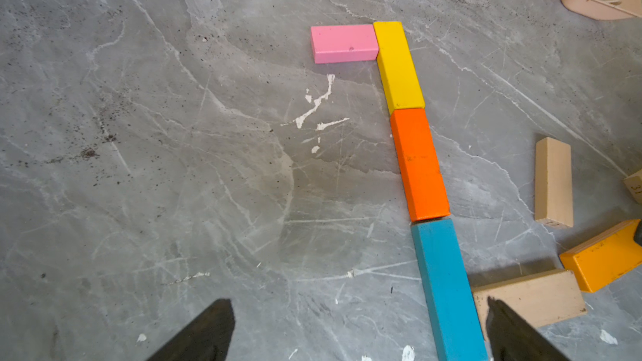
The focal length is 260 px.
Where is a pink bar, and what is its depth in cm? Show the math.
Location: (341, 44)
Edge pixels: (312, 45), (376, 41)
Size in pixels = sqrt((376 - 312)^2 + (45 - 41)^2) = 64 px
True size: about 6.0 cm
Depth = focal length * true size / size in pixels = 260 * 6.0 / 64 = 24.4 cm
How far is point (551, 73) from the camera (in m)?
0.293
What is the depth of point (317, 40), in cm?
23.3
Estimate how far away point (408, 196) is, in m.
0.209
